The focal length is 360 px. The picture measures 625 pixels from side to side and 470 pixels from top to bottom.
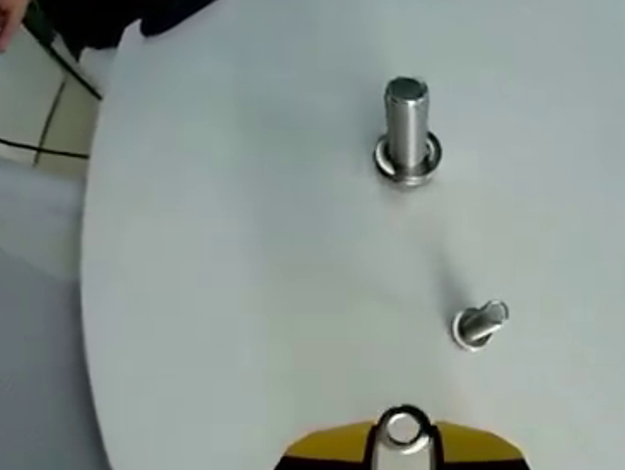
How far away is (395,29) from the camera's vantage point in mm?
255

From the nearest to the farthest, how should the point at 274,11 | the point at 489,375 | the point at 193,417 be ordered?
the point at 489,375, the point at 193,417, the point at 274,11

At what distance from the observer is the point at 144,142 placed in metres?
0.28

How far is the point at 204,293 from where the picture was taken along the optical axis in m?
0.21

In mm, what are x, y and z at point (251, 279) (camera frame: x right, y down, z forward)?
(-35, 24, 203)

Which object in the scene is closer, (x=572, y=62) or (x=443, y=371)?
(x=443, y=371)

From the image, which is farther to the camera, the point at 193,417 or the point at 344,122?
the point at 344,122

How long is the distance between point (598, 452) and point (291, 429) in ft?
0.54

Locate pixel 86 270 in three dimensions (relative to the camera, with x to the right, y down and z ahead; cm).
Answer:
(-18.1, 2.3, 24.5)

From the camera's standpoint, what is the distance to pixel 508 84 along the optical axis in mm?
212

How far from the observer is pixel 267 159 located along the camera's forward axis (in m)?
0.23

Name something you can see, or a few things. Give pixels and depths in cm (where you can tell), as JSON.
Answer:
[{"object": "large bolt", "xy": [407, 125], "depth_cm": 15.4}, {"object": "small bolt", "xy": [478, 325]}, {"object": "washer", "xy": [388, 431]}]

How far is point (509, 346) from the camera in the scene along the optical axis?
0.506 ft

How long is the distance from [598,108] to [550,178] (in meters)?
0.09

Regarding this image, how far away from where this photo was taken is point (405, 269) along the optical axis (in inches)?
7.20

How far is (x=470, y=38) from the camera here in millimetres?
236

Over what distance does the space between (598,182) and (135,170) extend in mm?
330

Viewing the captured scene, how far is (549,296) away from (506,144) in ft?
0.32
